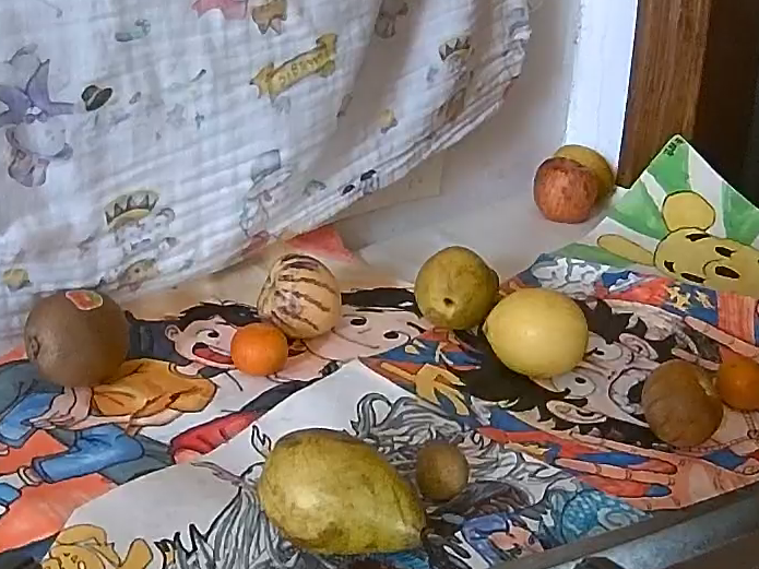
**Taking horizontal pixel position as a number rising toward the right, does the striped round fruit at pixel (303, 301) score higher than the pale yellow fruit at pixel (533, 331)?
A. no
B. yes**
A. no

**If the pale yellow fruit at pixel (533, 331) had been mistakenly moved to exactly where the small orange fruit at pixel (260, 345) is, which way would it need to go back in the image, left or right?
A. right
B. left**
A. right

